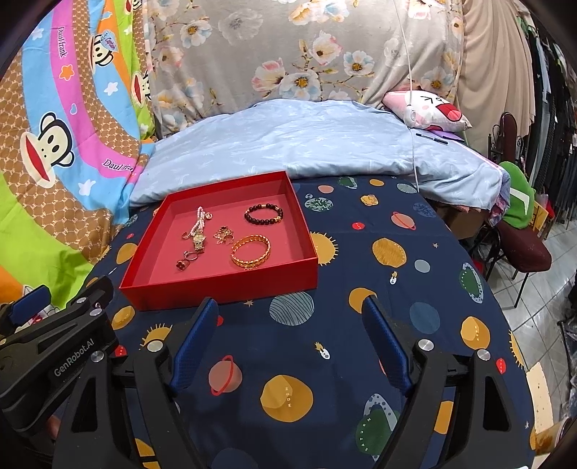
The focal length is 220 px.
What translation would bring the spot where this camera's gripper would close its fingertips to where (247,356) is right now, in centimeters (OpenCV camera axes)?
(-4.3, 7.6, 7.0)

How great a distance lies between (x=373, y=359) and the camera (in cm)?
18.4

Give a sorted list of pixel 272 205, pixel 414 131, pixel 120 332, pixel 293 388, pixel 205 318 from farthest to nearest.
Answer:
1. pixel 414 131
2. pixel 272 205
3. pixel 120 332
4. pixel 293 388
5. pixel 205 318

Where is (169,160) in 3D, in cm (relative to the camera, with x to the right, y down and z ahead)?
(-38.8, -26.6, 61.1)

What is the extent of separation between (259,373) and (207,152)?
617mm

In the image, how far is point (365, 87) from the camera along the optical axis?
94.5 centimetres

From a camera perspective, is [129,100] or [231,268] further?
[129,100]

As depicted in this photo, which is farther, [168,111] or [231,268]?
[168,111]

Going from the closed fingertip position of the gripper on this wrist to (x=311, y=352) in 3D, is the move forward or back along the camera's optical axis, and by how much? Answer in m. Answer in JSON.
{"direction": "forward", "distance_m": 0.068}

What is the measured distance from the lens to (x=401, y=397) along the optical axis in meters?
0.148

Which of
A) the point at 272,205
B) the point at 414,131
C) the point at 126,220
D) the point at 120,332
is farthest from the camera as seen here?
the point at 414,131

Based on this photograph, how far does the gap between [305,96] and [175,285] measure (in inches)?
46.00

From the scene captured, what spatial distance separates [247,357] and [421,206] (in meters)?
0.388

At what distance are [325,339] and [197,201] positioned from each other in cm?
34.4

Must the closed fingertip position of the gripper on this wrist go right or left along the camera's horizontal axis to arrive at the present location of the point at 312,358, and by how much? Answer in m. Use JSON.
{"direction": "right", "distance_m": 0.021}

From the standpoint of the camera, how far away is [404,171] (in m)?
0.468

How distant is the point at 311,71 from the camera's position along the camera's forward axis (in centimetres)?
89.4

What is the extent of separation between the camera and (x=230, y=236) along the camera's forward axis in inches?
13.48

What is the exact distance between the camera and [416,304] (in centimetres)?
22.2

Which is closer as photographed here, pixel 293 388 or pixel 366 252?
pixel 293 388

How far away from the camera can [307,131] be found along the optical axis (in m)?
0.697

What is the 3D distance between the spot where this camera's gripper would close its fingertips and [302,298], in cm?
12.1

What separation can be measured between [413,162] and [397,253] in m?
0.310

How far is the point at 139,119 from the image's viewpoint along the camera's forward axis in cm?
72.3

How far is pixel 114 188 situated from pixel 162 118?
76.5 centimetres

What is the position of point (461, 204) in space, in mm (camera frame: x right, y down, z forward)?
(456, -104, 462)

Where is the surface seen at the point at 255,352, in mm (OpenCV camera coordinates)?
(-34, 109, 202)
